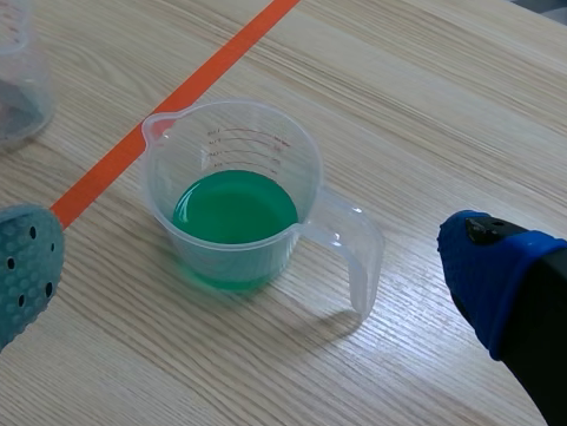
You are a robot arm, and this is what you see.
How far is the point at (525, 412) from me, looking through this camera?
about 27.4 centimetres
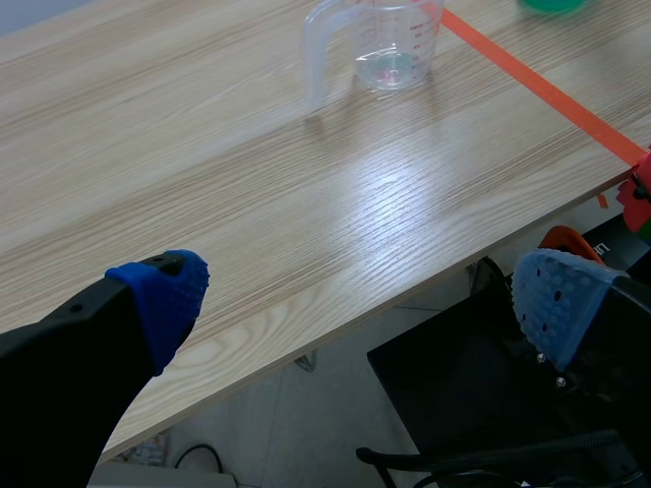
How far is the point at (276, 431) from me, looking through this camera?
about 93.5 centimetres
